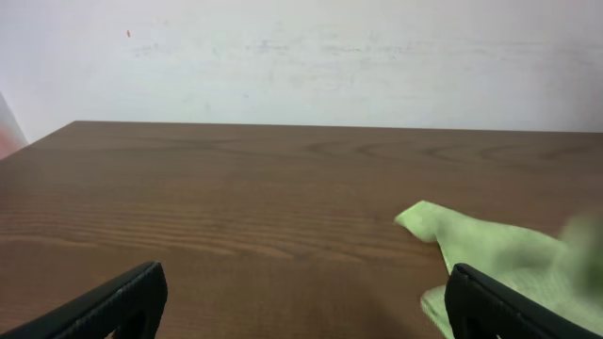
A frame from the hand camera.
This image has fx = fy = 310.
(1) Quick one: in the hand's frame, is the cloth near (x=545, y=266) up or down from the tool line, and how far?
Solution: It's 15.2 cm down in the gripper's frame.
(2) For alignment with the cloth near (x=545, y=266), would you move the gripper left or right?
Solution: Right!
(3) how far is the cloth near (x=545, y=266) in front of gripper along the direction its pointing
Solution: Estimated 16.3 cm.
